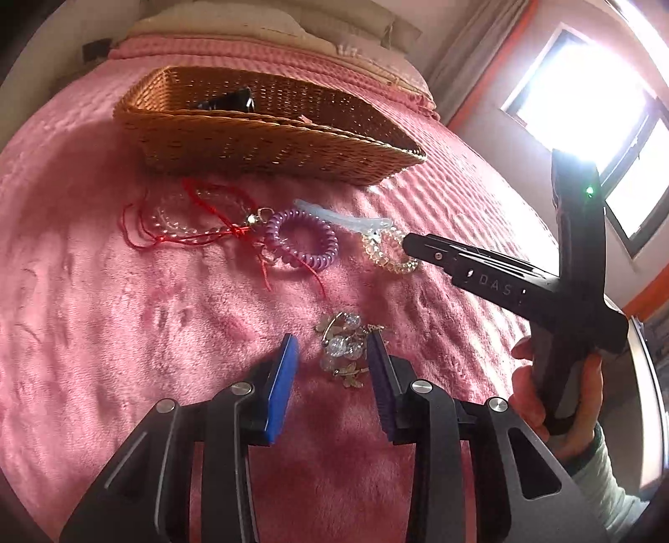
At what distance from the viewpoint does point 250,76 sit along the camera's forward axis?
0.232 metres

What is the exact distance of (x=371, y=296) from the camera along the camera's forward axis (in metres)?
0.174

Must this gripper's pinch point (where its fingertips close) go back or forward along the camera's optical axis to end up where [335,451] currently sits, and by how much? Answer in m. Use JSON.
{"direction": "back", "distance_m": 0.027}

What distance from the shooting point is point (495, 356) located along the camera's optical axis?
0.193 m

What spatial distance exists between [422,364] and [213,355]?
0.127 m

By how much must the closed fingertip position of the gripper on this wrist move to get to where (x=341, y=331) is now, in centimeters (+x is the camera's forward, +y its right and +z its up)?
(1.4, 0.4, 0.3)

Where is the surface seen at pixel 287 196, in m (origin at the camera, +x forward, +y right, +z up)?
(0.200, -0.038, 0.064)

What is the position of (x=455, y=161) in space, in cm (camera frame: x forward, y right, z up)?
(60.8, 33.6, 31.9)

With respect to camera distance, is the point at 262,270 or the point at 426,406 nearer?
the point at 426,406

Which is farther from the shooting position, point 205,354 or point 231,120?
point 231,120

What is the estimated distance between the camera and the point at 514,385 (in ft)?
0.485

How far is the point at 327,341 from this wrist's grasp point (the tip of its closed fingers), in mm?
9

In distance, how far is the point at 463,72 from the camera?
1.395 meters

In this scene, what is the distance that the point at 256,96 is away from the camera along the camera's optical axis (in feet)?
0.828

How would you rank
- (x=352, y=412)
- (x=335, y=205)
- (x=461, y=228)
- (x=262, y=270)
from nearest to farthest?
(x=352, y=412), (x=262, y=270), (x=335, y=205), (x=461, y=228)

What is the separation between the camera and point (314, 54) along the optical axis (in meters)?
0.806

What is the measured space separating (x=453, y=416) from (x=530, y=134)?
7.090 ft

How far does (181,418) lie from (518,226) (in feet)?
2.365

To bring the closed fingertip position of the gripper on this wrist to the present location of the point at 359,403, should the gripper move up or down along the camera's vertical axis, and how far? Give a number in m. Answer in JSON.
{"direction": "down", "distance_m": 0.032}

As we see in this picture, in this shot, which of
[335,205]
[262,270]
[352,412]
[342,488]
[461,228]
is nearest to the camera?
[342,488]

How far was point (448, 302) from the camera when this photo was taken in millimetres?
208

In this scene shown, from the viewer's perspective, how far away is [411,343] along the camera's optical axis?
163 millimetres

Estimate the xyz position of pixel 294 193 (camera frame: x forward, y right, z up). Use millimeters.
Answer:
(206, -34, 70)

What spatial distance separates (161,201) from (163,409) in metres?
0.143

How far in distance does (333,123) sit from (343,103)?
3.5 centimetres

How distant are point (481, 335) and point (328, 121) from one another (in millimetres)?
328
